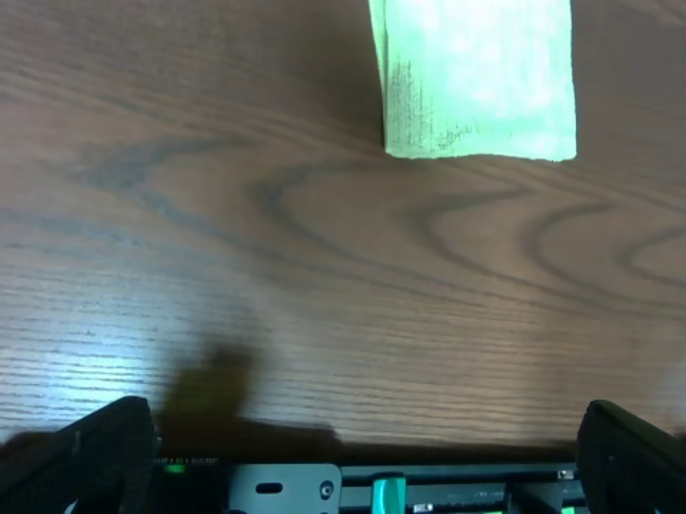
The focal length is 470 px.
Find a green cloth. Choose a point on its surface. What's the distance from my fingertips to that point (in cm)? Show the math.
Where the fingertips would meet: pixel (355, 422), depth: about 9.5 cm
Green cloth: pixel (473, 54), depth: about 34.0 cm
Forward = object depth - fingertip depth = 34.0 - 9.5 = 24.5 cm
Right of the fingertips: about 8.4 cm
Down from the fingertips: about -18.3 cm
Straight-line distance = sqrt(forward^2 + right^2 + down^2) = sqrt(24.5^2 + 8.4^2 + (-18.3)^2) = 31.7 cm
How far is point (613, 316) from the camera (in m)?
0.388
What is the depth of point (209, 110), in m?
0.304
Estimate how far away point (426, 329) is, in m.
0.341
